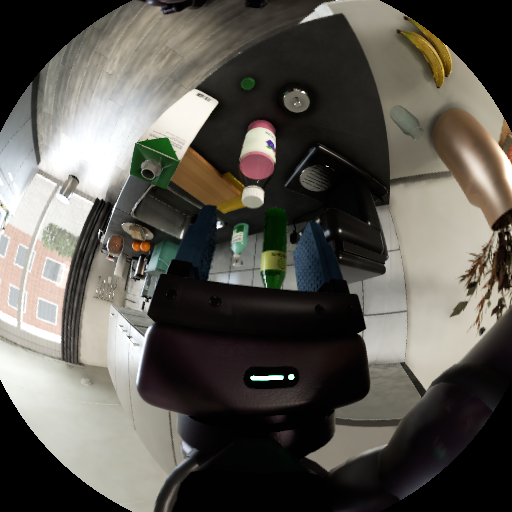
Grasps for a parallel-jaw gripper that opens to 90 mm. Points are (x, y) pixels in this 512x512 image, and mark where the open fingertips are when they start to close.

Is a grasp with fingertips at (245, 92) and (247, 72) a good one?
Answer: Yes

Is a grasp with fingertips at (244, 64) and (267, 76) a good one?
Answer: No

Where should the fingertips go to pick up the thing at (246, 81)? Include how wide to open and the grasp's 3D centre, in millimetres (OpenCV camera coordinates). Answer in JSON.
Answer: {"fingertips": [[236, 77], [259, 88]], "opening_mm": 50, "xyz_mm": [-15, -331, 207]}

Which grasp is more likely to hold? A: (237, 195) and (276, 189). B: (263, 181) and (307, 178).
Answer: A

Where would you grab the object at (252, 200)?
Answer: [[236, 185], [270, 189]]

